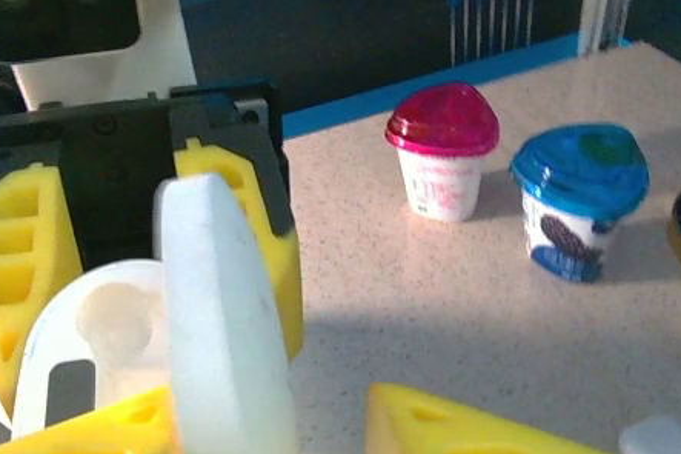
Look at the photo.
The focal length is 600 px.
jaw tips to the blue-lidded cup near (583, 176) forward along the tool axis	0.346m
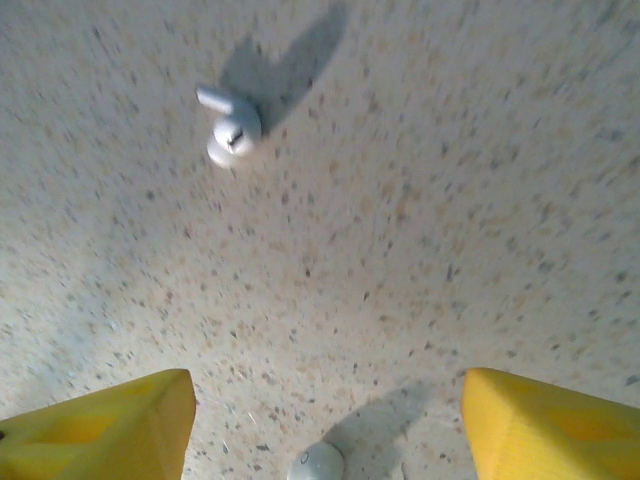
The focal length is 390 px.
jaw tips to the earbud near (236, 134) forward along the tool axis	0.063m
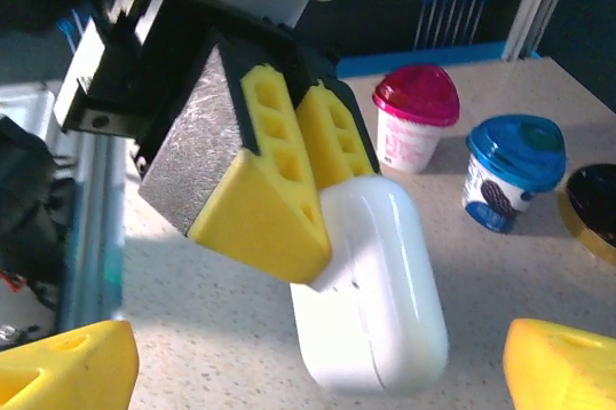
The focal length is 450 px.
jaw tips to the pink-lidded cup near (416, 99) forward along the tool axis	0.419m
